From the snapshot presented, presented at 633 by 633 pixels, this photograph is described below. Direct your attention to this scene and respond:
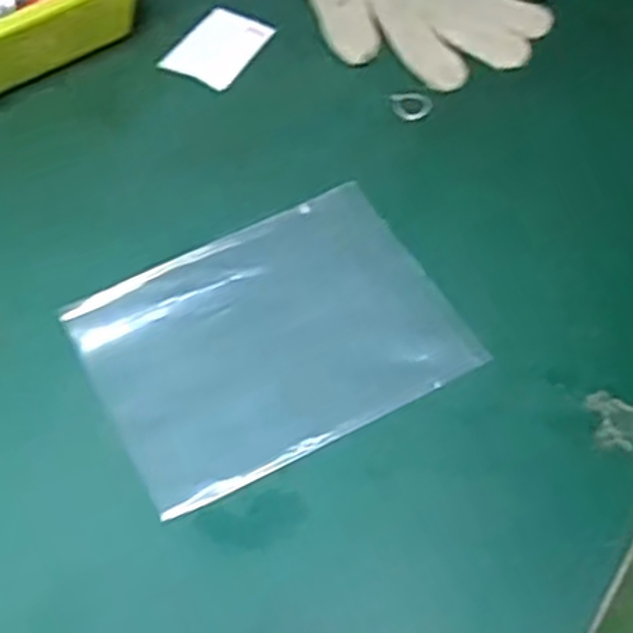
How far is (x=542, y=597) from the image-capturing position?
1.408 feet

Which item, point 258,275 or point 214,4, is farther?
point 214,4

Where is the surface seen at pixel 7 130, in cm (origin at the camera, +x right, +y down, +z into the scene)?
(-20.7, -12.4, 58.2)

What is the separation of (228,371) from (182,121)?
0.668 feet

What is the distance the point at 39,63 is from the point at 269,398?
293mm

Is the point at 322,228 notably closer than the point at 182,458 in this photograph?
No

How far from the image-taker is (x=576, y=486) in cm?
46.1

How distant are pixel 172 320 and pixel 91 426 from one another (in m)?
0.079

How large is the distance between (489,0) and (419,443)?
0.371 metres

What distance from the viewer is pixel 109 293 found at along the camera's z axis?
1.673ft

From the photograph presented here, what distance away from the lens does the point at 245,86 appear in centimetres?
62.3

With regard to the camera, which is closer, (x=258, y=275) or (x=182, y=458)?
(x=182, y=458)

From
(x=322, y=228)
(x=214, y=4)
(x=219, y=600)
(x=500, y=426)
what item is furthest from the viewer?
(x=214, y=4)

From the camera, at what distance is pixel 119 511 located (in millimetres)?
443

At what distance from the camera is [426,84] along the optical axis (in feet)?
2.040

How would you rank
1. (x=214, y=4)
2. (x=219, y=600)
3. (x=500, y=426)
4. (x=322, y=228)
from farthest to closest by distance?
(x=214, y=4)
(x=322, y=228)
(x=500, y=426)
(x=219, y=600)

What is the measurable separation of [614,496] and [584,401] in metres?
0.056

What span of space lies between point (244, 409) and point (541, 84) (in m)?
0.322

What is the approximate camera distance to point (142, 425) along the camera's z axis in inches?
18.58

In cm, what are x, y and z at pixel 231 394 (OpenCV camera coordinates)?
(-4.8, 4.4, 49.1)

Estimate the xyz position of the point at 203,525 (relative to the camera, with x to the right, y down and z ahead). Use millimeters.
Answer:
(-57, 106, 436)

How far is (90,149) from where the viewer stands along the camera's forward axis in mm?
585

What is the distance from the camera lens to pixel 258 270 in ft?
1.720
